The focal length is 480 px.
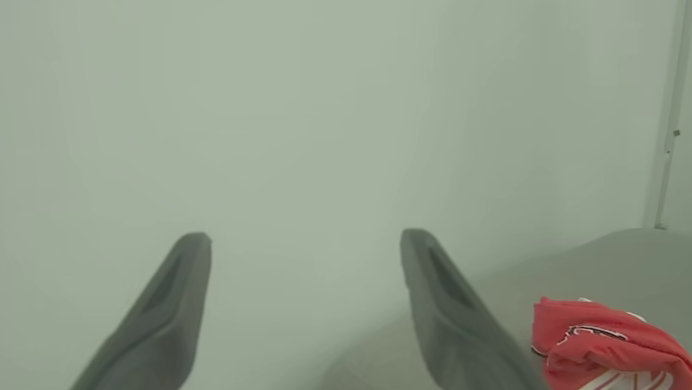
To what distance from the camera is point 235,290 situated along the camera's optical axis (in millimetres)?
725

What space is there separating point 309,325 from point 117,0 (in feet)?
1.918

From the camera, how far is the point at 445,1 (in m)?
0.874

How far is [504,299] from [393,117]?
0.364 metres

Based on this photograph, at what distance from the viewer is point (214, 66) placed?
630 millimetres

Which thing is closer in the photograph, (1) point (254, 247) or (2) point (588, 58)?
(1) point (254, 247)

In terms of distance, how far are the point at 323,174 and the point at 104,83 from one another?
14.22 inches

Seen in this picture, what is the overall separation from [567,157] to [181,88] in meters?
1.042

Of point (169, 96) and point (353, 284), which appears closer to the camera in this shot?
point (169, 96)

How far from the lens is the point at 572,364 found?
0.534 m

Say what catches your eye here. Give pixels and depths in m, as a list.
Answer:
- striped garment [613,361]: 0.499 m

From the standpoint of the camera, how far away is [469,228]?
43.62 inches

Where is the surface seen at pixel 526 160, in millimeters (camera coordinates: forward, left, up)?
(1204, -446, 84)

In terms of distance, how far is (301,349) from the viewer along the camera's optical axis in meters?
0.847

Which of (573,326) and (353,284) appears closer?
(573,326)

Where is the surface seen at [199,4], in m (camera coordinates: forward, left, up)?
(0.600, 0.182, 0.241)

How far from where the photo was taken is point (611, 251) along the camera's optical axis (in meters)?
1.062

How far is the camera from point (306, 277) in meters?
0.816
